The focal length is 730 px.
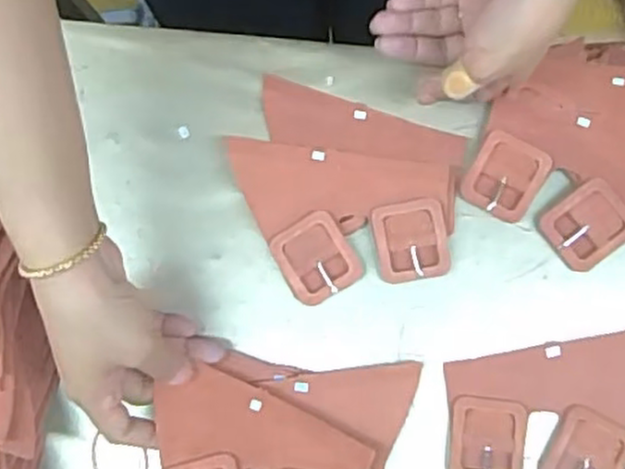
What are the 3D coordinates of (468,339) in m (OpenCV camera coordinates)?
(0.102, 0.068, 0.472)

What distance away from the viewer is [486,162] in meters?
0.478

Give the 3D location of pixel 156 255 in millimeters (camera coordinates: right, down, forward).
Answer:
(-104, 14, 495)

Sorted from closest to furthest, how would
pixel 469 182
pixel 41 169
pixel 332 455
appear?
pixel 41 169, pixel 332 455, pixel 469 182

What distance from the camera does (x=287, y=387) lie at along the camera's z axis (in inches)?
18.14

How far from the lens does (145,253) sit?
0.496 m

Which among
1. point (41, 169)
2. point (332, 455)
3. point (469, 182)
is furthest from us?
point (469, 182)

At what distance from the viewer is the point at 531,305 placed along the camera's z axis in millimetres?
473

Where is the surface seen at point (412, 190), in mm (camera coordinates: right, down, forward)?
(65, -29, 470)

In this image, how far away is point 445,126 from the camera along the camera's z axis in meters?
0.501

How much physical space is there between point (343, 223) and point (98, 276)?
0.551 feet

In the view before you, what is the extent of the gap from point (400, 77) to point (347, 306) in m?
0.165

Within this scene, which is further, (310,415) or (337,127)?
(337,127)

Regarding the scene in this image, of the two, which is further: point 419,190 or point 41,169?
point 419,190

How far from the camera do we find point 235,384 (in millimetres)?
456

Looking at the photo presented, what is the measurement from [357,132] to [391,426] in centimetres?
19.2

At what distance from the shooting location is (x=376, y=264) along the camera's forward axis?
48.6 cm

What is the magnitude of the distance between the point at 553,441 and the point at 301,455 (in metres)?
0.157

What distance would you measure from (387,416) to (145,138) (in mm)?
247

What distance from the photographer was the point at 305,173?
1.576 feet

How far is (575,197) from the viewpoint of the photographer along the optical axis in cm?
46.9

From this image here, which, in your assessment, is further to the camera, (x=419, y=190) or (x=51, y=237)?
(x=419, y=190)

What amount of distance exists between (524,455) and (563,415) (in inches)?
1.37
